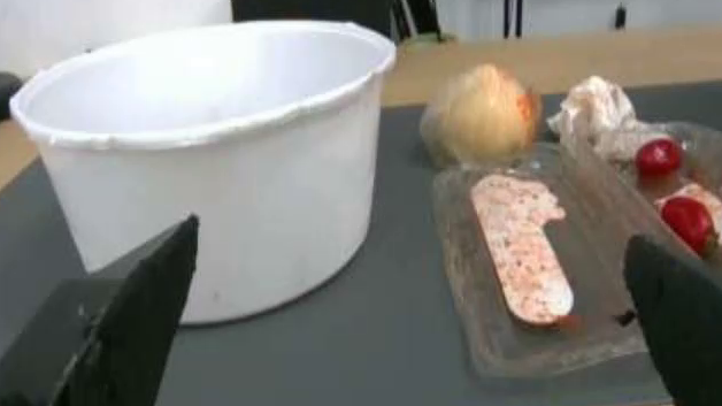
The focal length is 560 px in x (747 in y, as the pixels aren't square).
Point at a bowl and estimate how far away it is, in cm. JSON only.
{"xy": [217, 158], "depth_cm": 26.6}
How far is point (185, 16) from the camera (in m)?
0.812
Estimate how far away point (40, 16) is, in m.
0.801
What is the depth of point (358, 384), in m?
0.275
